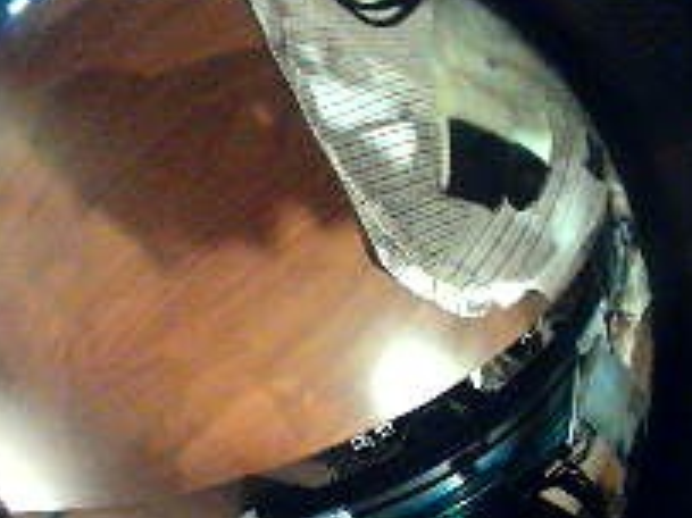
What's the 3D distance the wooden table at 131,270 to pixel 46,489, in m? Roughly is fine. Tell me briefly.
The real-world distance between the wooden table at 131,270 and pixel 46,489 is approximately 0.33 m.
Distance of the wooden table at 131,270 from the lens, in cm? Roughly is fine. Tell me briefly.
The camera sees the wooden table at 131,270 at a depth of 12 cm.
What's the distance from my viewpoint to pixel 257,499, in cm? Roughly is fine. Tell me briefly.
Relative to the camera, pixel 257,499 sits at a depth of 81 cm.
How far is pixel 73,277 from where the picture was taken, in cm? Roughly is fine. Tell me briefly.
Measured from the camera, pixel 73,277 is 10 cm away.
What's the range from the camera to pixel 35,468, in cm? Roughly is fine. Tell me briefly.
Along the camera's viewing axis, pixel 35,468 is 6 cm out.
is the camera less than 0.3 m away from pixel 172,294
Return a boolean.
true
